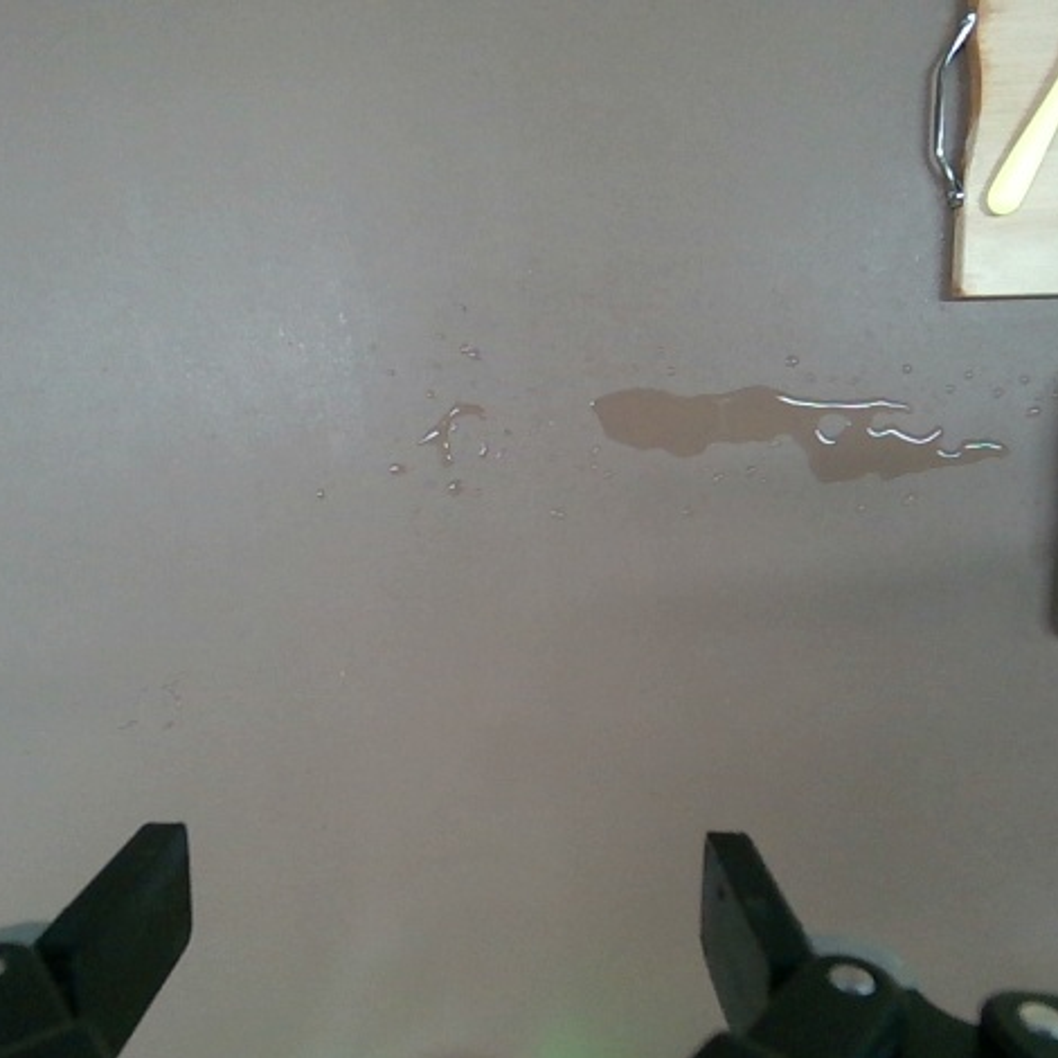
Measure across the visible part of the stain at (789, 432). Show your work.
True size ≈ 28.5 cm
Endpoints: (596, 412), (1001, 455)
Apparent size = √((1001 - 596)² + (455 - 412)²) = 407 px
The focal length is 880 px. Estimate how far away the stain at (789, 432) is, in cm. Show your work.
Distance = focal length × true size / apparent size = 880 × 28.5 / 407 = 61.6 cm
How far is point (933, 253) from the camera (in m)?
0.581
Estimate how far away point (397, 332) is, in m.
0.600
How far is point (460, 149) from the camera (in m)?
0.576
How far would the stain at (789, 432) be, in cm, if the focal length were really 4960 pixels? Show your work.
Distance = focal length × true size / apparent size = 4960 × 28.5 / 407 = 347.3 cm
